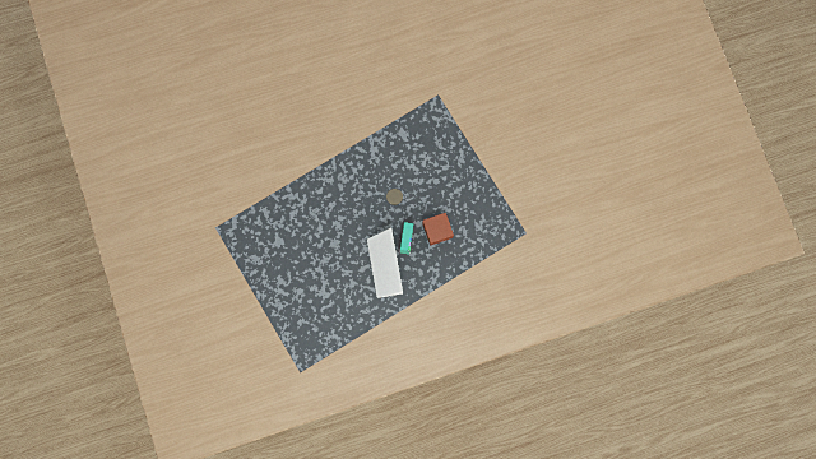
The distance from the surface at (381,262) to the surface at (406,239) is 5 centimetres.
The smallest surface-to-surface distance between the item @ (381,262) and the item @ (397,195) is 4 centimetres.
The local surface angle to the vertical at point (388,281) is 25°.
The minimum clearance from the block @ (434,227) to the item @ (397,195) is 4 centimetres.
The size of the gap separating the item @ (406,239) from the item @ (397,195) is 4 centimetres.
